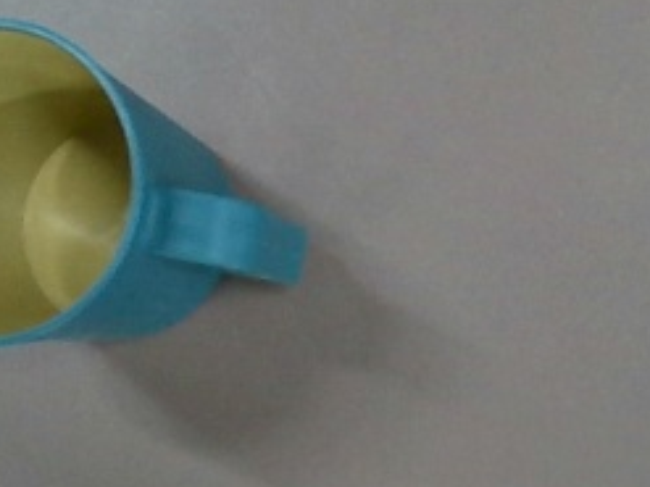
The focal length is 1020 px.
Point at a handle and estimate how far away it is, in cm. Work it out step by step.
Location: (211, 230)
Opposite edges: (221, 271), (237, 201)
Apparent size = √((237 − 221)² + (271 − 201)²) = 72 px
Real size ≈ 1.8 cm
Distance = focal length × real size ÷ apparent size = 1020 × 1.8 ÷ 72 = 25.5 cm
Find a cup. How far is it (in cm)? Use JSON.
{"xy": [17, 198], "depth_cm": 34.1}
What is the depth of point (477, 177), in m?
0.332
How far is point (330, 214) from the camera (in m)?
0.338
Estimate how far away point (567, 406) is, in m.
0.322
